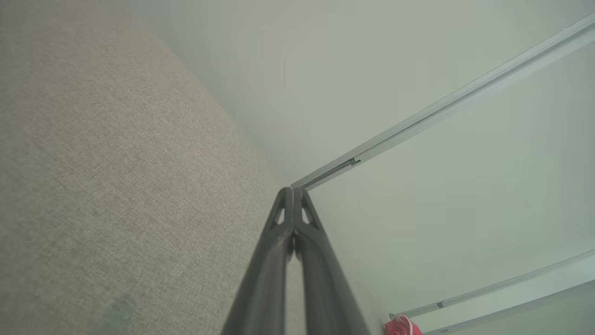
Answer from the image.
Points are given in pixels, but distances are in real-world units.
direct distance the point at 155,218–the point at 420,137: 77.4 centimeters.
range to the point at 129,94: 22.6 centimeters.
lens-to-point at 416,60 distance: 62.3 centimeters.
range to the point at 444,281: 102.0 centimeters.
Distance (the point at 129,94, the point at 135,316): 20.6 centimeters.
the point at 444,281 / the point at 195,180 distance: 120.2 centimeters.
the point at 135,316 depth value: 14.1 centimeters.
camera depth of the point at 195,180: 24.0 centimeters.
